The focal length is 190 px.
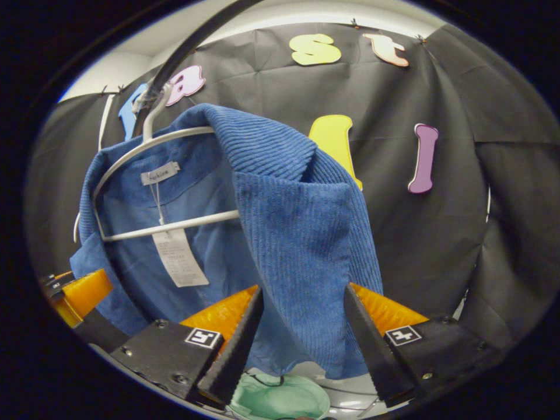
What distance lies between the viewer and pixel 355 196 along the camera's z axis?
140mm

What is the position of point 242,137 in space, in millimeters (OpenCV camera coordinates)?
(-25, -52, 110)

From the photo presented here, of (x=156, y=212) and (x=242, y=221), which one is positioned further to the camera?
(x=156, y=212)

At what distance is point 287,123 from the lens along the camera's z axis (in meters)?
0.541

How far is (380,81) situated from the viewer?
18.10 inches

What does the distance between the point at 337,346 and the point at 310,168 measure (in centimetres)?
16.6

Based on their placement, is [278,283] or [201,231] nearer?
[278,283]

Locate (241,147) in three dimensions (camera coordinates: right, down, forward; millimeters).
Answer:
(-24, -43, 107)

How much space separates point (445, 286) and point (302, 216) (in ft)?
3.334

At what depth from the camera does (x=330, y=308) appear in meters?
0.120

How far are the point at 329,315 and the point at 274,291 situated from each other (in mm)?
53

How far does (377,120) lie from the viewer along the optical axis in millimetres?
506

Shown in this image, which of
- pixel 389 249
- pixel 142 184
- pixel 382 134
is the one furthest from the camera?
pixel 389 249

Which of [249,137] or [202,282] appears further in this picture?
[202,282]

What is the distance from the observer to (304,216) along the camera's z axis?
0.114 metres

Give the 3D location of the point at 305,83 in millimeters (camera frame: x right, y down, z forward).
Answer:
(71, -497, 503)

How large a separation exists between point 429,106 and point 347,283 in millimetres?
818

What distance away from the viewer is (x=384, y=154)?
528 millimetres

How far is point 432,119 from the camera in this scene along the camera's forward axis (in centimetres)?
46.3

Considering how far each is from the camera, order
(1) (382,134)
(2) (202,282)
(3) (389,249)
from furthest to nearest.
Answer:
(3) (389,249) > (1) (382,134) > (2) (202,282)

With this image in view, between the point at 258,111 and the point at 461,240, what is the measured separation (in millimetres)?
1004

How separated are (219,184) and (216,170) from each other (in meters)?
0.015

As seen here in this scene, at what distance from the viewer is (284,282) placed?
0.109 meters
